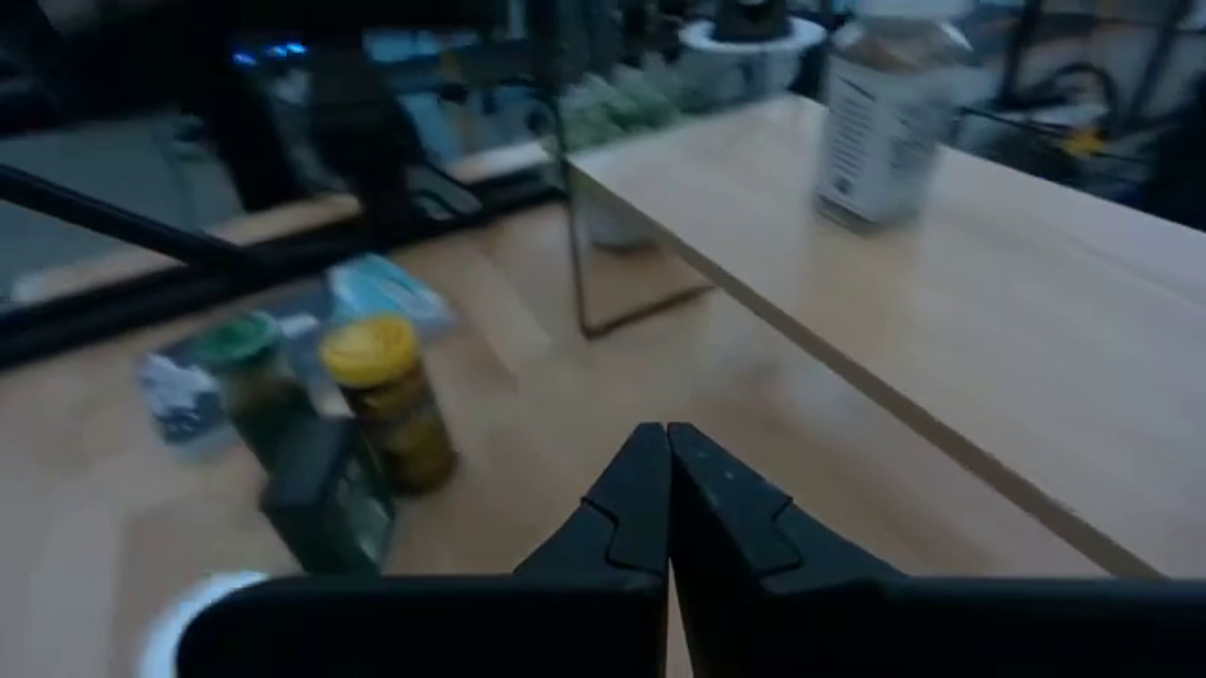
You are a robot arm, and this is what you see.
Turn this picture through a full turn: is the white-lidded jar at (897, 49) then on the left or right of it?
Right
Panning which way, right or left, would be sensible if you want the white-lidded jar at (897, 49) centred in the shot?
Right
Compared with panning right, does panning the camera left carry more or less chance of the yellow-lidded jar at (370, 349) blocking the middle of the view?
More
